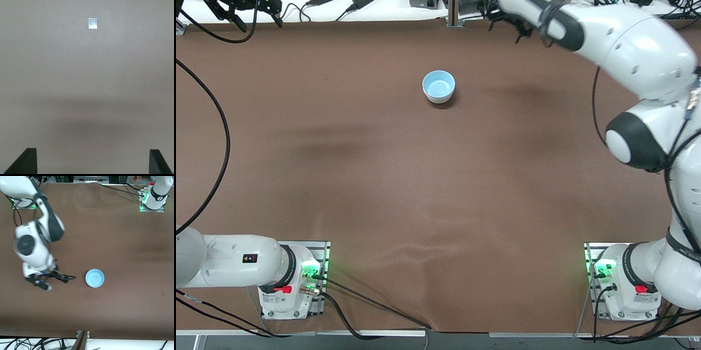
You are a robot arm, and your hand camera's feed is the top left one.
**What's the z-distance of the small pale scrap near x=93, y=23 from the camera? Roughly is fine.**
55 centimetres.

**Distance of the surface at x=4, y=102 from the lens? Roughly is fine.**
60 centimetres.

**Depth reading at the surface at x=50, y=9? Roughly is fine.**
55 centimetres.

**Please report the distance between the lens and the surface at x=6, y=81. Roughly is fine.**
59 centimetres.

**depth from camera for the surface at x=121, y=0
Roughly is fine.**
53 centimetres.

